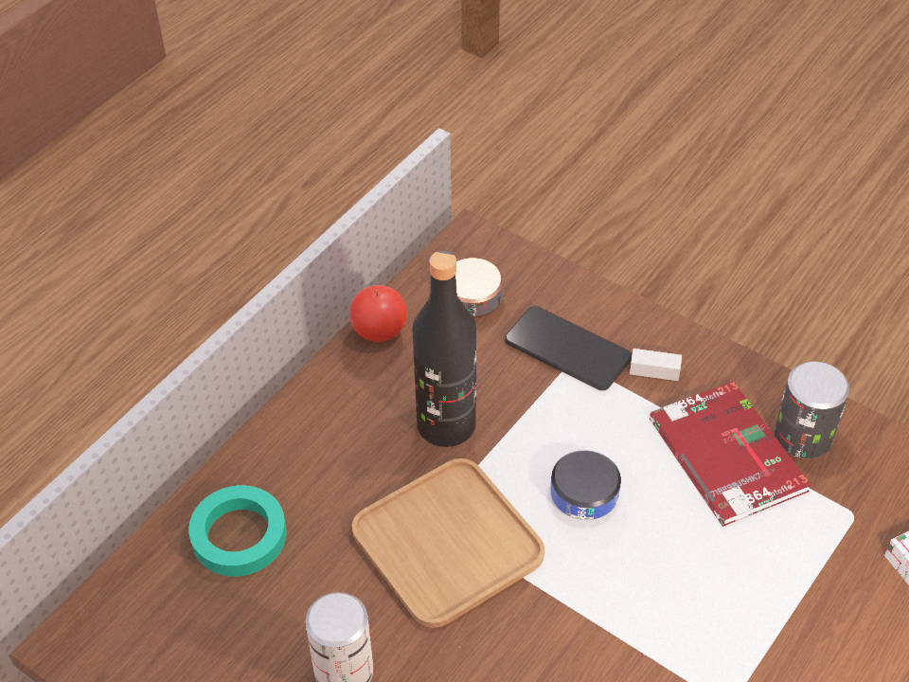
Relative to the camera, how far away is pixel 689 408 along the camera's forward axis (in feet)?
5.922

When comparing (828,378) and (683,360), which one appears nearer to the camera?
(828,378)

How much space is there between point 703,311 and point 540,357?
1.004m

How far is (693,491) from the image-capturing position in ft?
5.704

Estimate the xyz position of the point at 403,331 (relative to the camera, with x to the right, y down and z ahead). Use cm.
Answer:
(-6.9, -1.4, 191.6)

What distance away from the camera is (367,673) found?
1552mm

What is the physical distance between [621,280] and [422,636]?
137.5 cm

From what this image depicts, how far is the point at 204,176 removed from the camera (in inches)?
120.78

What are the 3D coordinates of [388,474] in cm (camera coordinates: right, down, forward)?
(-8.2, 16.6, 176.1)

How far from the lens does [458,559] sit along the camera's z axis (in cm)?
167.4

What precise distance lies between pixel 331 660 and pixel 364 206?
663mm

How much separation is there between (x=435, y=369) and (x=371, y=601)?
0.924 feet

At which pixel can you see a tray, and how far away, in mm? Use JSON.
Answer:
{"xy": [448, 542], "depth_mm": 1690}

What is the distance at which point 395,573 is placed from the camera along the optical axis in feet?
5.453

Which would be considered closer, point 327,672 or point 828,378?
point 327,672

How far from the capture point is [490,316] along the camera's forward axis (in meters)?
1.932

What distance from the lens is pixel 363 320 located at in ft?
6.097

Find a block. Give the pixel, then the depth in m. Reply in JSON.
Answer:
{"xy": [655, 365], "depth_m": 1.841}

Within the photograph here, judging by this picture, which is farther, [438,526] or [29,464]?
[29,464]
